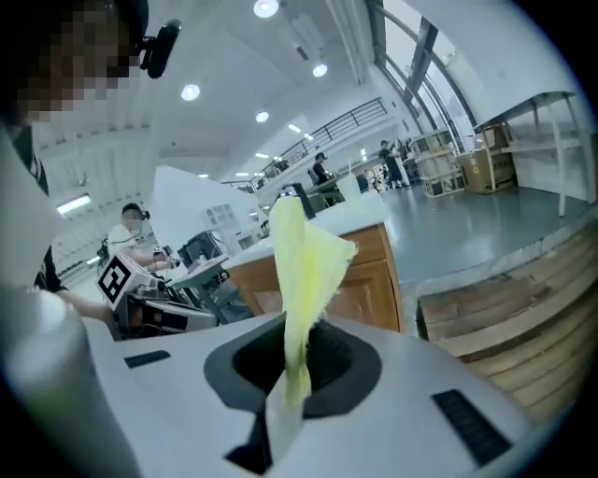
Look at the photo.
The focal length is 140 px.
How far away does the surface at x=365, y=296 sit from the point where this was shot? Use a full sentence.

The surface at x=365, y=296 lies at roughly 0.32 metres from the camera.

Camera-to-surface at x=417, y=153 range? Use a full sentence.

The depth at the surface at x=417, y=153 is 1.49 metres.

Give me the depth of the surface at x=373, y=124. Use a full sentence.

Relative to the camera, the surface at x=373, y=124 sits at a depth of 4.02 metres.

the surface at x=277, y=294 further than 0.76 metres from cam
Return a boolean.

false

How far does the surface at x=329, y=138 lie from the point of view of this shot? Use a full sentence.

From the lens, the surface at x=329, y=138 is about 4.99 metres away.

Depth reading at the surface at x=186, y=294? Use a full sentence.

The distance from the camera to the surface at x=186, y=294 is 1.30 metres.

The surface at x=187, y=252 — depth? Use a full sentence.

The surface at x=187, y=252 lies at roughly 2.48 metres from the camera.

